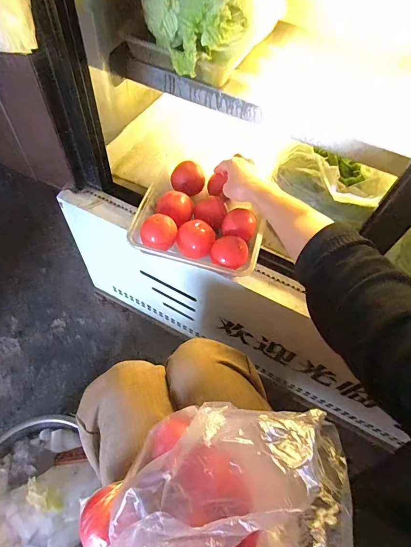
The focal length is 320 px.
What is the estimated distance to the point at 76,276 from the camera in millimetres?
1044

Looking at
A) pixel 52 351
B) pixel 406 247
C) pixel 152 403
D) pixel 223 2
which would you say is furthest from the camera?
pixel 52 351

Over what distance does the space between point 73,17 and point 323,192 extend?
480mm

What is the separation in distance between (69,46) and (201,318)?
576mm

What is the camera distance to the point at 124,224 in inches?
25.68

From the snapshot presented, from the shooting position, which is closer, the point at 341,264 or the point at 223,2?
the point at 341,264

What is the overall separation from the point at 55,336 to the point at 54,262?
27.6 centimetres

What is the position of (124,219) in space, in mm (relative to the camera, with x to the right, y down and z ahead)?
(-166, -108, 657)

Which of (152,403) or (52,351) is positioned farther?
(52,351)

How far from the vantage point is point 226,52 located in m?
0.576

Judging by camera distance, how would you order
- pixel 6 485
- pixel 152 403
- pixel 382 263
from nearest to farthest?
pixel 382 263 < pixel 152 403 < pixel 6 485

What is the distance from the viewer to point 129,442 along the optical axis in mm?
406

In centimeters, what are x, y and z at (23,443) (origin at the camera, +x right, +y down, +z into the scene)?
(-43.2, 40.4, 72.6)

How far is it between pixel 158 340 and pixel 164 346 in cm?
2.8

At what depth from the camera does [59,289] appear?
102.5 cm

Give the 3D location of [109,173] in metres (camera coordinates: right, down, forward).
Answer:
(-0.204, -0.208, 0.679)

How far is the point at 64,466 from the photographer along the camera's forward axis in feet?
2.257

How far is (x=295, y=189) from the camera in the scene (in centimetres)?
64.5

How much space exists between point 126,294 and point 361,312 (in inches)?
27.72

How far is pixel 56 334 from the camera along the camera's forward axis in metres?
0.943

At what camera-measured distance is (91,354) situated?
3.063 ft

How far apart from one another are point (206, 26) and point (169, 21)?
13.1cm

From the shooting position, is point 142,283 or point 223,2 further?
point 142,283
